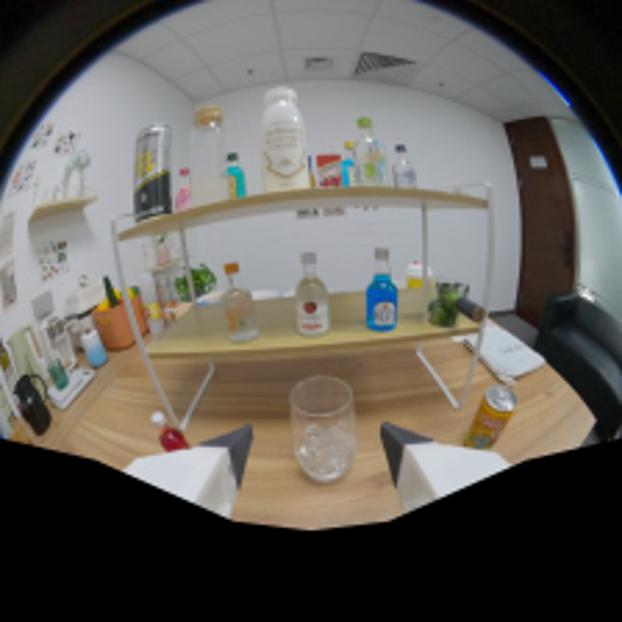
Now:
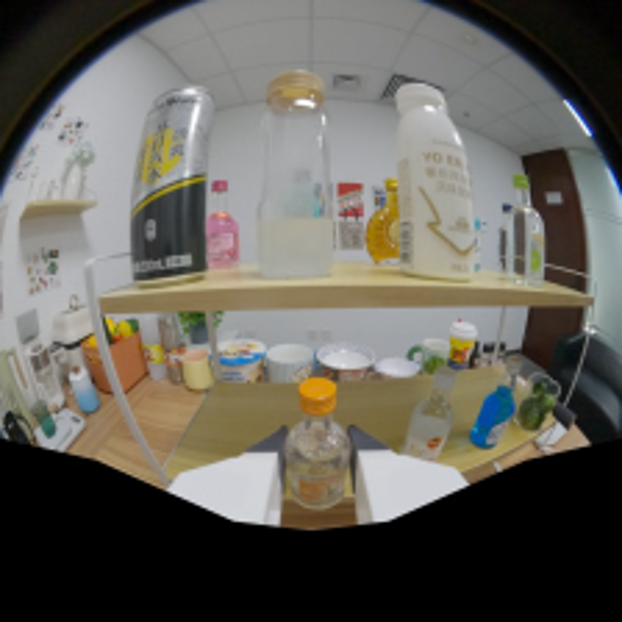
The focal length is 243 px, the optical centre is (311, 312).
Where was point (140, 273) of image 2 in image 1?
[139, 218]
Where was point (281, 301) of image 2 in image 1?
[194, 214]
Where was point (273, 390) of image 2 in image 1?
hidden
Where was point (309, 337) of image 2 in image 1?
hidden
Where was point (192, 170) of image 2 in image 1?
[162, 168]
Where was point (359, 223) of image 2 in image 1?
hidden
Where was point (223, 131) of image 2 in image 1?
hidden
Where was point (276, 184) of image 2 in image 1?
[195, 168]
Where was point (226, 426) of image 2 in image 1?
[192, 324]
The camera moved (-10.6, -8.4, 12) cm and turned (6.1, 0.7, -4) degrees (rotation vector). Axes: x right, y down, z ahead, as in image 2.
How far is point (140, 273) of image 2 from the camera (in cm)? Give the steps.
Match in image 1: (139, 218)
Lens distortion: too large to triangulate
Estimated depth ≈ 11.7 cm
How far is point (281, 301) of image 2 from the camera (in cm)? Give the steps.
Match in image 1: (194, 214)
Lens distortion: too large to triangulate
Estimated depth ≈ 11.1 cm
